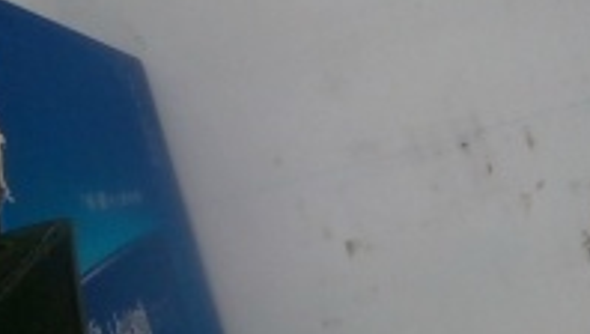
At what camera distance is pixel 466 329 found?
324mm

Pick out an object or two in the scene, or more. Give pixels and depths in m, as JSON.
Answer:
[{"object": "torn blue cardboard box", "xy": [123, 293], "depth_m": 0.241}]

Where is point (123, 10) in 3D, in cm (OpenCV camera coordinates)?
(-9.0, -8.2, 34.7)

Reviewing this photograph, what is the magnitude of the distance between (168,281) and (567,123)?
20.5 cm

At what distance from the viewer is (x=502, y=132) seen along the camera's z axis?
320 millimetres

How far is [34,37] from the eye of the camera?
0.770ft

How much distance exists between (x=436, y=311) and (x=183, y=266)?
0.130 metres

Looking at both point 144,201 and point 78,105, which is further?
point 144,201

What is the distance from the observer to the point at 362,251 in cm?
33.1

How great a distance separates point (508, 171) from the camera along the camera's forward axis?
31.9cm

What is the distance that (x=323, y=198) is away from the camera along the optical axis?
13.14 inches

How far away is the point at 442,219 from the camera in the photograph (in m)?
0.325

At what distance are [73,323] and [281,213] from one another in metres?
0.243

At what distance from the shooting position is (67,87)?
0.248 metres

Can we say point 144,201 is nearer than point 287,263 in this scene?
Yes

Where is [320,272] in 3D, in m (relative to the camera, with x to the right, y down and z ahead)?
(0.013, 0.055, 0.335)

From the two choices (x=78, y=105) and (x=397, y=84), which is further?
(x=397, y=84)
